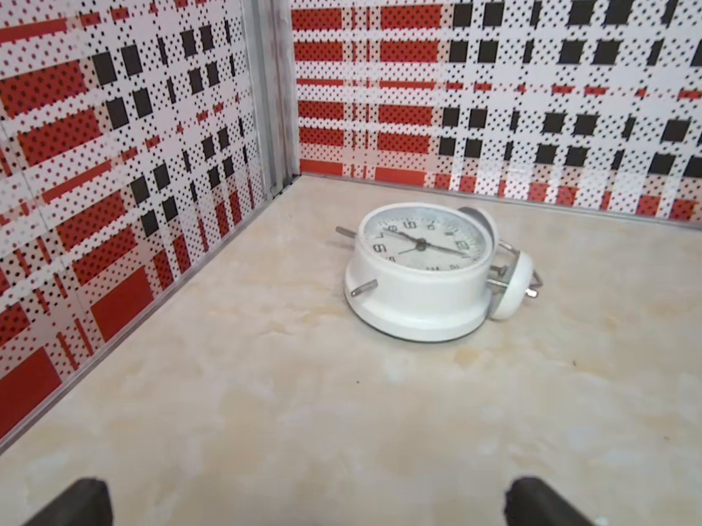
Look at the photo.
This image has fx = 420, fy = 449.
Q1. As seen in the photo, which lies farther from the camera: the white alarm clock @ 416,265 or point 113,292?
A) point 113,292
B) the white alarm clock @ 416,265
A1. A

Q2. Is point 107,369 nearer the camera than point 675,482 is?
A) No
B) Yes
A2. A

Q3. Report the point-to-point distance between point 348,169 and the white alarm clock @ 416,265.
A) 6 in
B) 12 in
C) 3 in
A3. B

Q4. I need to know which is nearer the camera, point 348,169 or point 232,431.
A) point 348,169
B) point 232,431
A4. B

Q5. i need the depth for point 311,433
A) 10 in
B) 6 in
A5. A

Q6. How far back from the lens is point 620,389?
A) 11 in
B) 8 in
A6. A

